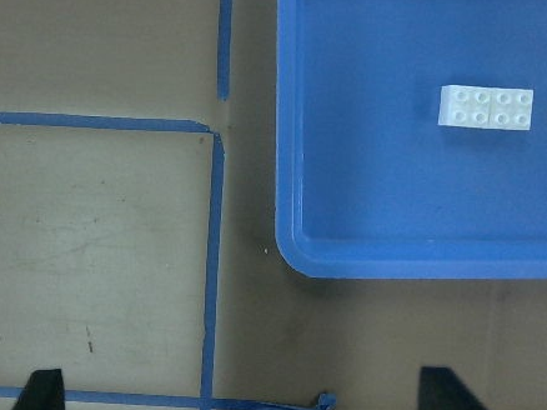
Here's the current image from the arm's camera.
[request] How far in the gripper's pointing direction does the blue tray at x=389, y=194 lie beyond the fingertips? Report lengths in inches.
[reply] 12.8 inches
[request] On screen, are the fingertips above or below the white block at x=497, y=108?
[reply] below
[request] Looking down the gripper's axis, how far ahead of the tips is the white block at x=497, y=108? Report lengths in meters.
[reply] 0.305 meters
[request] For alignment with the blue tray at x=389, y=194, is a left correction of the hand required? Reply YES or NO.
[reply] NO
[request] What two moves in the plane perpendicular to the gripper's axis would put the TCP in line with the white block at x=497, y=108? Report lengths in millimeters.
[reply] right 219 millimeters / up 69 millimeters
